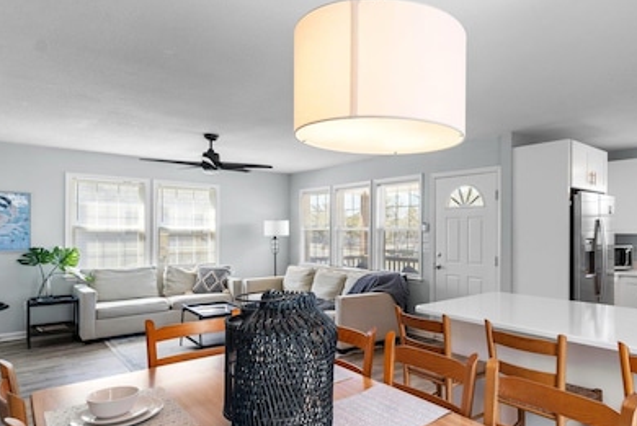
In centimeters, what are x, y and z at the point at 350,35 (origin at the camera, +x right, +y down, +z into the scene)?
(8, -41, 105)

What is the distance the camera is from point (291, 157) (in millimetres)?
6399

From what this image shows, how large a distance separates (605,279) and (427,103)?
4.15 meters

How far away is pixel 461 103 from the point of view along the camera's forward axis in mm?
1120

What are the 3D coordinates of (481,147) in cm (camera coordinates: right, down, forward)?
(188, -75, 486)

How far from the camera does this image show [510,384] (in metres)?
1.27

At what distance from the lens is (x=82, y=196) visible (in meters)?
6.60

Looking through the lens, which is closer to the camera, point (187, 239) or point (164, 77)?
point (164, 77)

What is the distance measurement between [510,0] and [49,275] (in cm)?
620

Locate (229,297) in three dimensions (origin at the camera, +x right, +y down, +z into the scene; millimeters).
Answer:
(-1192, 1220, 6523)

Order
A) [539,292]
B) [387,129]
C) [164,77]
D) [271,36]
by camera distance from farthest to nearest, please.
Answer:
[539,292], [164,77], [271,36], [387,129]

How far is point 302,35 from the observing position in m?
1.16

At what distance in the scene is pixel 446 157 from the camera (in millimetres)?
5223

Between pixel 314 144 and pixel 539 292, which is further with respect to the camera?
pixel 539 292

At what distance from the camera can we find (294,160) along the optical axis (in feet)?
21.9

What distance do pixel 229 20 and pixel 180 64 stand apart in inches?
31.8

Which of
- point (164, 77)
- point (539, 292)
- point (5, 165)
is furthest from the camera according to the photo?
point (5, 165)

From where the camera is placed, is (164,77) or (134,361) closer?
(164,77)

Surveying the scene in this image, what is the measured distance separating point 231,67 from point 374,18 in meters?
2.23

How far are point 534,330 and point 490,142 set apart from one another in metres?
3.28

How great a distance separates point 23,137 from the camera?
18.9 feet

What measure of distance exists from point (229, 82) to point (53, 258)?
3.98 meters

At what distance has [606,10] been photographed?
1975 millimetres
